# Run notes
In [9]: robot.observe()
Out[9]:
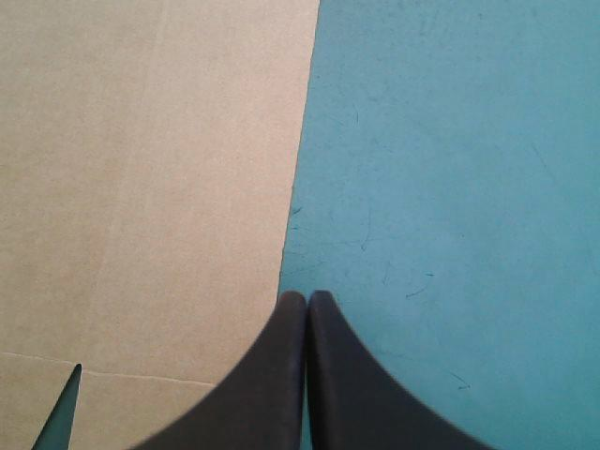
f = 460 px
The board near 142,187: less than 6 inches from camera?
No.
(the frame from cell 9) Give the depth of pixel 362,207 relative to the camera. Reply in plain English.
The camera sees pixel 362,207 at a depth of 11.2 inches.
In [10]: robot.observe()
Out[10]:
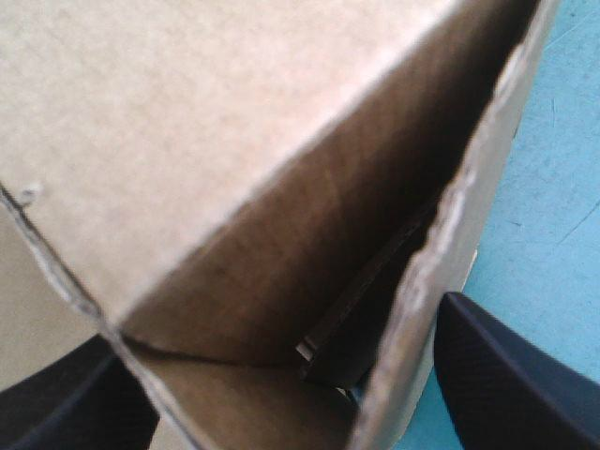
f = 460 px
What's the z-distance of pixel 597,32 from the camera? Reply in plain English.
The distance between the lens and pixel 597,32 is 9.7 inches.
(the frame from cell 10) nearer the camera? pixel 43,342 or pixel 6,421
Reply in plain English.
Between pixel 43,342 and pixel 6,421, the lens is nearest to pixel 6,421.
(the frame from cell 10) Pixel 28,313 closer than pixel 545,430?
No.
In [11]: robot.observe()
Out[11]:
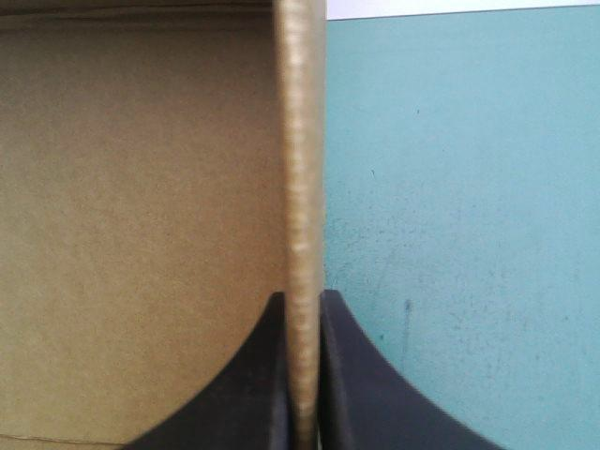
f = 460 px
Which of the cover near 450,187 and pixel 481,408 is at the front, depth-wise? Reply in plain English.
Comparing the cover near 450,187 and pixel 481,408, the smaller distance from the camera belongs to pixel 481,408.
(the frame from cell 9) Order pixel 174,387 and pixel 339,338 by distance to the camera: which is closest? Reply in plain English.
Of pixel 174,387 and pixel 339,338, the lower depth value goes to pixel 339,338.
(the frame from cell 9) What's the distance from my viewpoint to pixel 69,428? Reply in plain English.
Pixel 69,428 sits 9.8 inches from the camera.
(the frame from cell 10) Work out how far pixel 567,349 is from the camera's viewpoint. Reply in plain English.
The range from the camera to pixel 567,349 is 8.3 inches.
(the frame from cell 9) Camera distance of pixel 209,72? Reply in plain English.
Pixel 209,72 appears at a camera distance of 11.7 inches.
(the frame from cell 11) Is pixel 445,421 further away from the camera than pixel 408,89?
No.
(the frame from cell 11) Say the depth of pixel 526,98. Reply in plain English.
The distance from the camera to pixel 526,98 is 19.6 inches.
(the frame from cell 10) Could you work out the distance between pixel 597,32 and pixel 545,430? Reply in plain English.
Measured point to point, pixel 597,32 and pixel 545,430 are 9.8 inches apart.
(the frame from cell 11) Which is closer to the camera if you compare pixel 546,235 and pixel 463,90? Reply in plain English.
Comparing how far pixel 546,235 and pixel 463,90 are from the camera, the nearer is pixel 546,235.
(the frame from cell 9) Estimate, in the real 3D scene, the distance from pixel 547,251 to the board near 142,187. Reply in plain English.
A string stretched from pixel 547,251 to the board near 142,187 would measure 9.8 inches.
